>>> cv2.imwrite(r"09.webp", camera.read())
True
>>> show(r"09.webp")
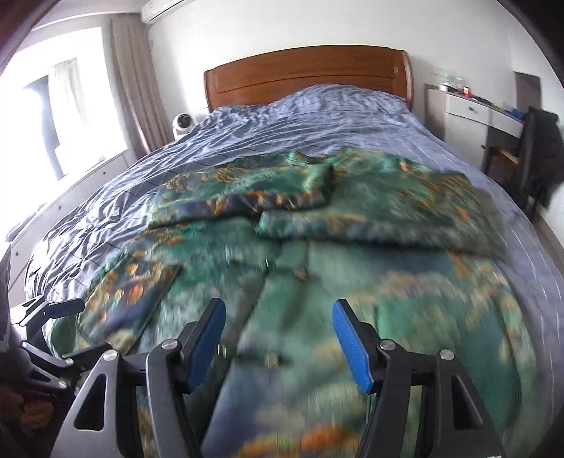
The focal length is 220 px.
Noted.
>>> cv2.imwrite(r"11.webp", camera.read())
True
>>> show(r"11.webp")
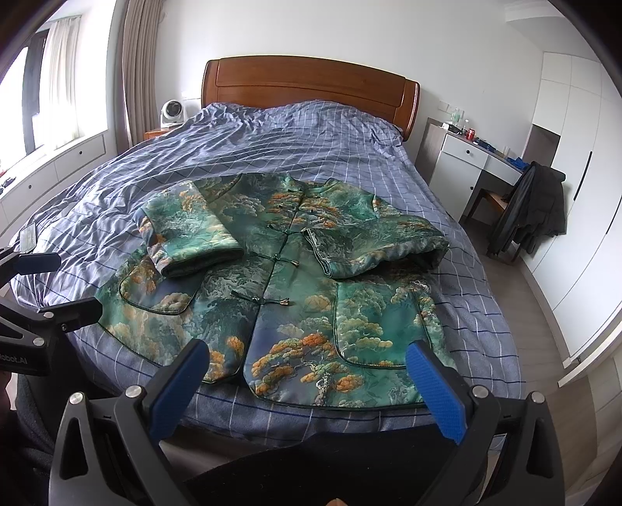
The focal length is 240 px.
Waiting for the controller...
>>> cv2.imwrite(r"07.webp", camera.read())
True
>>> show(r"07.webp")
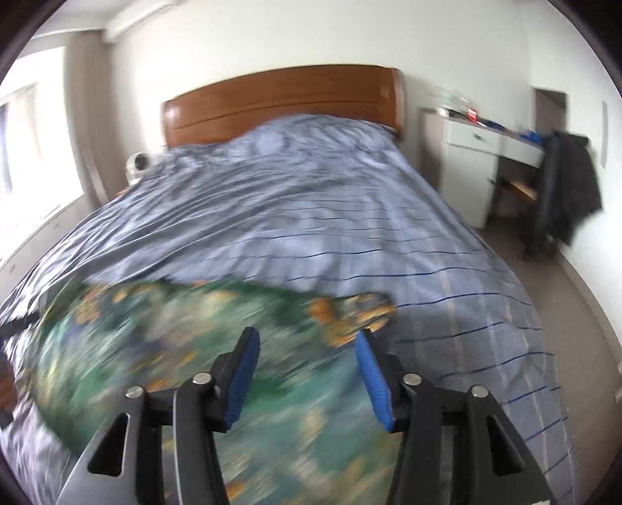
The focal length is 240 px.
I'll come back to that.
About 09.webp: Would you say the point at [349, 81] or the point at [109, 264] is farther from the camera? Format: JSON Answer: {"answer": "point at [349, 81]"}
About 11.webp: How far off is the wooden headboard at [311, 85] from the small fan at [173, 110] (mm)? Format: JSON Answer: {"answer_mm": 1315}
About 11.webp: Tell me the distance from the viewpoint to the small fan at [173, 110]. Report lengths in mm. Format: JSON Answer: {"answer_mm": 1645}
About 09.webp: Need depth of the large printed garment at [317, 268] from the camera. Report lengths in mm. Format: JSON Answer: {"answer_mm": 203}
